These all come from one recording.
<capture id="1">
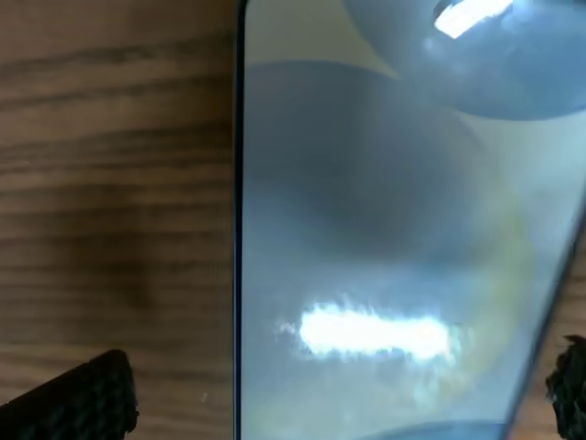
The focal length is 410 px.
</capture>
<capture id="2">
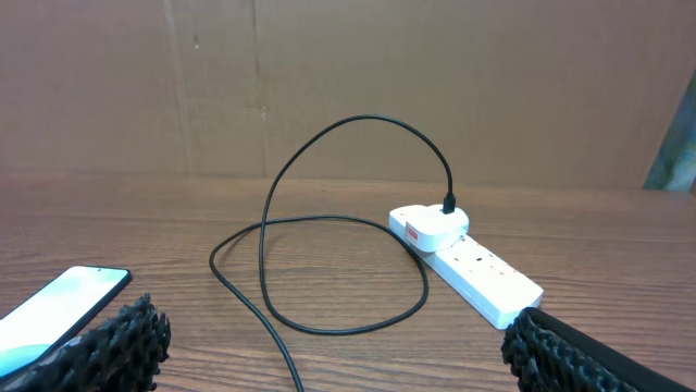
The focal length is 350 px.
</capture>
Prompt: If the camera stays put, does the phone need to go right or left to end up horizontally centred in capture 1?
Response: left

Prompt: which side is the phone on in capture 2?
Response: left

